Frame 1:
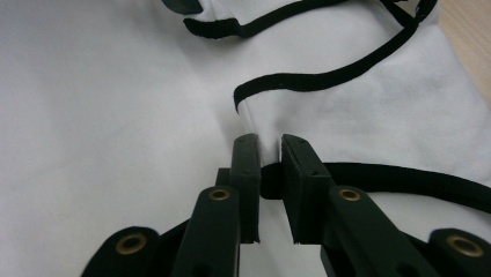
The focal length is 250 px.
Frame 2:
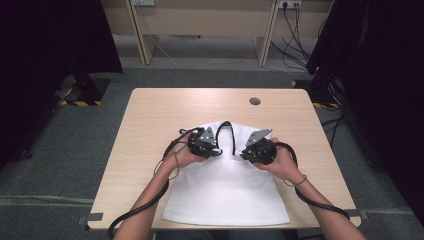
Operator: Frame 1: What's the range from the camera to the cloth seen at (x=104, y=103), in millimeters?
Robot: 134 millimetres
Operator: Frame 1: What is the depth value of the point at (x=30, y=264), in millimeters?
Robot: 105 millimetres
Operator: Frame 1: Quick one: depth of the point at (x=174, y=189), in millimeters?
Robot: 123 millimetres
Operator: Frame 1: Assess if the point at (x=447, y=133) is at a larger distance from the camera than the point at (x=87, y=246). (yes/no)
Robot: Yes
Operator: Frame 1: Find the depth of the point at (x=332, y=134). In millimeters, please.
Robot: 131 millimetres
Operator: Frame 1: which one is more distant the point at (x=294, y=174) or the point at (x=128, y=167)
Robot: The point at (x=128, y=167)
